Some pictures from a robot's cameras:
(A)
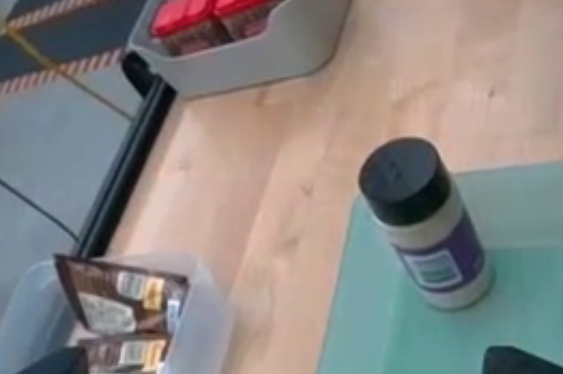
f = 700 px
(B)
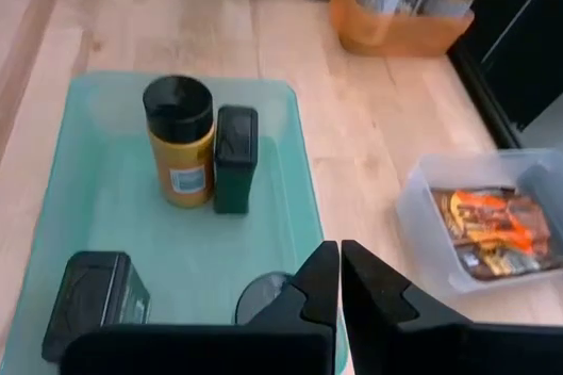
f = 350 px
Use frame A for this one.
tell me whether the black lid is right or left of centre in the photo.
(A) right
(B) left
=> (A) right
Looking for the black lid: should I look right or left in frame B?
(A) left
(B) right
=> (A) left
